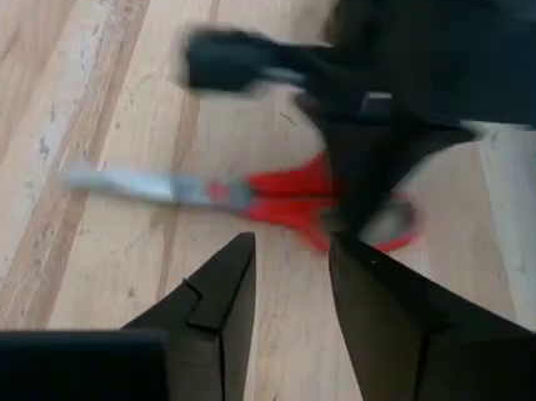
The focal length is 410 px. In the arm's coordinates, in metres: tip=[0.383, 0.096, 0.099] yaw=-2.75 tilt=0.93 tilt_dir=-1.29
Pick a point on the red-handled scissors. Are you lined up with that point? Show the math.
Red-handled scissors: pixel (284, 196)
Spot straight below the gripper: (244, 327)
Gap right in the image ≈ 0.020 m
Gap up in the image ≈ 0.067 m
Image right, in the arm's axes = (cos(yaw), sin(yaw)) = (cos(-2.75), sin(-2.75)) = (-0.924, -0.382)
Image up, in the arm's axes = (-sin(yaw), cos(yaw)) = (0.382, -0.924)
Move = gap right × image right + gap up × image up = 0.020 × (-0.924, -0.382) + 0.067 × (0.382, -0.924) = (0.007, -0.070) m
Goal = tip + move = (0.383, 0.096) + (0.007, -0.070) = (0.390, 0.026) m
Distance to move = √(0.007² + (-0.070)²) = 0.070 m
Lined up (within 0.02 m)? 0.070 ≥ 0.02, so no
